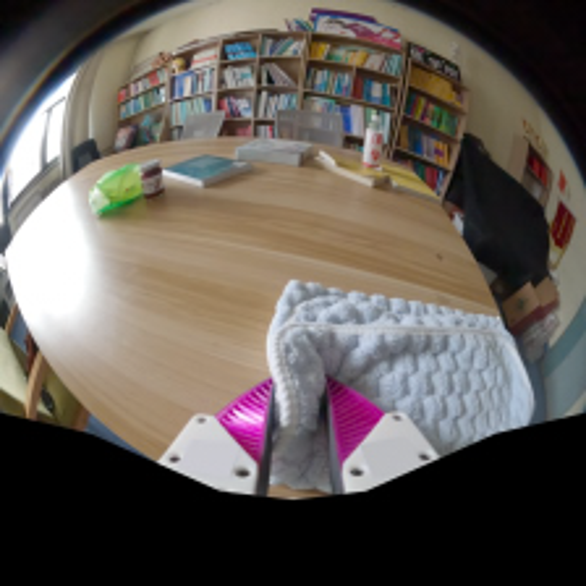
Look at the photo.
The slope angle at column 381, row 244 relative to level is 0 deg.
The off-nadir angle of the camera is 42 deg.
